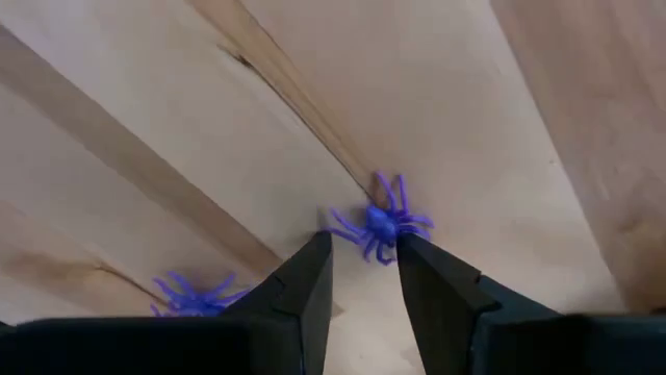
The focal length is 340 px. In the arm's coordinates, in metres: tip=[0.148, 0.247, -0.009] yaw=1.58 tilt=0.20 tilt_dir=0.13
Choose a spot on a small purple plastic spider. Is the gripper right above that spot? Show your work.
Small purple plastic spider: at (389, 223)
Spot straight below the gripper: (370, 241)
Offset right in the image ≈ 0.006 m
Offset up in the image ≈ 0.007 m
Image right, in the arm's axes = (cos(yaw), sin(yaw)) = (cos(1.58), sin(1.58)) = (-0.009, 1.000)
Image up, in the arm's axes = (-sin(yaw), cos(yaw)) = (-1.000, -0.009)
Move = offset right × image right + offset up × image up = 0.006 × (-0.009, 1.000) + 0.007 × (-1.000, -0.009) = (-0.007, 0.006) m
Goal = tip + move = (0.148, 0.247) + (-0.007, 0.006) = (0.141, 0.253) m
Distance to move = √((-0.007)² + 0.006²) = 0.009 m
Lined up (within 0.02 m)? 0.009 < 0.02, so yes
